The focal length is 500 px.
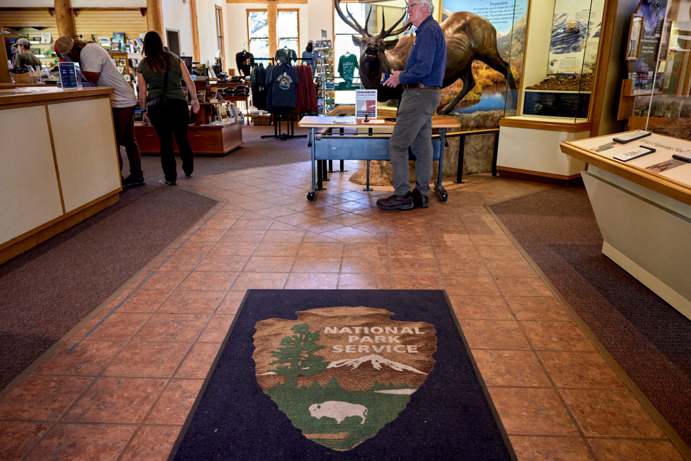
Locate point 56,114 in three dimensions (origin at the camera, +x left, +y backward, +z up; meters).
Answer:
(2.19, -3.83, 0.88)

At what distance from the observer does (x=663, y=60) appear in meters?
3.43

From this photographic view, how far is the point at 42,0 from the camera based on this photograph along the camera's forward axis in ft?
33.6

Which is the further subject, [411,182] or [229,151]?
[229,151]

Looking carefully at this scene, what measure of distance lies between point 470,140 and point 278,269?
377cm

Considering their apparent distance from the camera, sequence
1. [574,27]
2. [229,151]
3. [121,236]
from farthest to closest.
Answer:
[229,151]
[574,27]
[121,236]

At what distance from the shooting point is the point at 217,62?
11.3 metres

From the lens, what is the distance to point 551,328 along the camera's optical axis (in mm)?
2503

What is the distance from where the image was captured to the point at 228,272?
320 cm

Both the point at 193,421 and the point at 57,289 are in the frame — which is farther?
the point at 57,289

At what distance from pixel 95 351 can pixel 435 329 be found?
1585 mm

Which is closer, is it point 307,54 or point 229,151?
point 229,151

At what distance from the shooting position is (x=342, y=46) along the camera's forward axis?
1426 cm

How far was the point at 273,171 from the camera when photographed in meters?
6.49

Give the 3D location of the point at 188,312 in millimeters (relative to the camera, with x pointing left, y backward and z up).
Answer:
(824, -2654, -432)

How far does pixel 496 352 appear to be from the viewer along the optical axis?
89.2 inches

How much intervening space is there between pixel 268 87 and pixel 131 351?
284 inches

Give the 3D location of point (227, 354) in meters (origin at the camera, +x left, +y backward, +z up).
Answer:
(0.53, -2.26, -0.55)

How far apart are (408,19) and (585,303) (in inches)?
135

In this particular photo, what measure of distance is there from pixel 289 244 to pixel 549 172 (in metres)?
3.41

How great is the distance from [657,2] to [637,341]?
4.67 m

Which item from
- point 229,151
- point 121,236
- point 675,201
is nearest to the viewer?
point 675,201

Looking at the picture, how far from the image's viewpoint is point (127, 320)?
8.47ft
